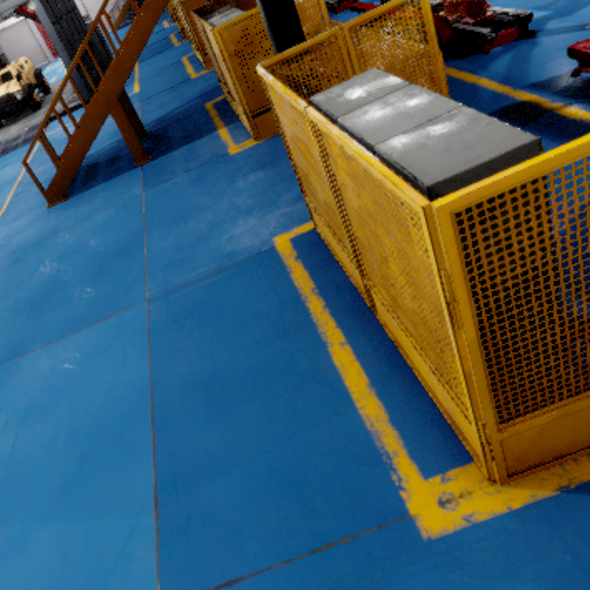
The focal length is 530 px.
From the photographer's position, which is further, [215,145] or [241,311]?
[215,145]

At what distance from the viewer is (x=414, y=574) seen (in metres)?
3.66

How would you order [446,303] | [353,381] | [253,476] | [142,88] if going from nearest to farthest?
[446,303], [253,476], [353,381], [142,88]

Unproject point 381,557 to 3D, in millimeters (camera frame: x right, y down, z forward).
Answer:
(519, 1698, 3787)

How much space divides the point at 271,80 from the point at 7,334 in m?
5.58

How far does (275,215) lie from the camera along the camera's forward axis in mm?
7767

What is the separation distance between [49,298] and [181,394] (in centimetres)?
394

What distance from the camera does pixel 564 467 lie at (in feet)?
12.9

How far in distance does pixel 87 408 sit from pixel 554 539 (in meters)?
4.41

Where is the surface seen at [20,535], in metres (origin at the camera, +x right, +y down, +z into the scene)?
(-2.53, 2.20, 4.71)

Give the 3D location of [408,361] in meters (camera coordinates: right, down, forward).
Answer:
(0.93, 0.55, 4.91)

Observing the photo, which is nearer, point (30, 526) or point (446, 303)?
point (446, 303)

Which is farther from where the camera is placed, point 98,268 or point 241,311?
point 98,268

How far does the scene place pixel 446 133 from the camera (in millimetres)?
3214

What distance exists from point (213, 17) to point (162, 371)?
25.8 feet

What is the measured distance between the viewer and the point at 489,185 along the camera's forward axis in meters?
2.60

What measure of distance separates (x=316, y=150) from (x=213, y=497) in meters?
3.07

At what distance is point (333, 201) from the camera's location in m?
5.08

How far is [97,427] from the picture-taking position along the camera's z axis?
548 centimetres

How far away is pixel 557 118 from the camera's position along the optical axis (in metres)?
7.30

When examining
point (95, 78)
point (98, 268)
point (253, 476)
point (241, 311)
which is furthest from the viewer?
point (95, 78)

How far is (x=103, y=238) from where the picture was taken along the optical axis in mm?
9172

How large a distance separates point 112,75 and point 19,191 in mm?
5189
